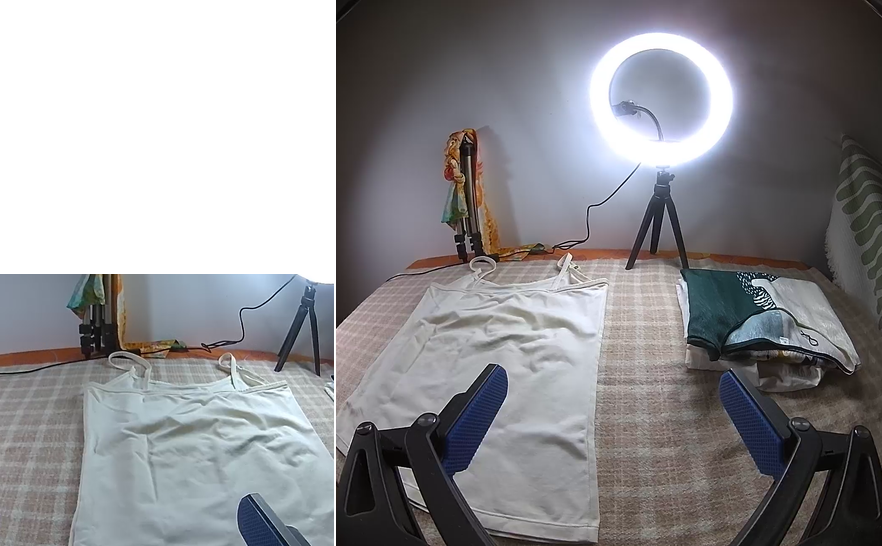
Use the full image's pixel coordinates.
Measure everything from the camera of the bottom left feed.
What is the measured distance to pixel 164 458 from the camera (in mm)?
337

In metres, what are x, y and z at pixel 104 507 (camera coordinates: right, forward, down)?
(-0.061, 0.273, 0.099)

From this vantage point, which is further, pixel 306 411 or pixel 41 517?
pixel 306 411

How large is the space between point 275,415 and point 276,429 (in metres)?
0.030

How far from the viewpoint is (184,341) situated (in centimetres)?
61.9

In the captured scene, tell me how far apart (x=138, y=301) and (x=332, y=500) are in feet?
1.608

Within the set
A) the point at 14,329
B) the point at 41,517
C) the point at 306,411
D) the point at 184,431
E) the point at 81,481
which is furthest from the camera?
the point at 14,329

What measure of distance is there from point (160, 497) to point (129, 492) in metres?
0.034

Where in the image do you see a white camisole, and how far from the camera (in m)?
(207, 490), 0.300 m

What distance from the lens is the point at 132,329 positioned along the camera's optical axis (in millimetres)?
585

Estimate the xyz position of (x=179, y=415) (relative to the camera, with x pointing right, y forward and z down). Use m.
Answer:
(0.017, 0.398, 0.008)

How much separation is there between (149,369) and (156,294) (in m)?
0.168

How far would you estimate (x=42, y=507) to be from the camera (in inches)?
10.31

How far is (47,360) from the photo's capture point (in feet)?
1.761

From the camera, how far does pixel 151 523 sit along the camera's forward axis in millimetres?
260

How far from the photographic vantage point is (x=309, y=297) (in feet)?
1.688

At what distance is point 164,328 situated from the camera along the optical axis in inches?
23.35

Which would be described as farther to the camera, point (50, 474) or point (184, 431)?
point (184, 431)
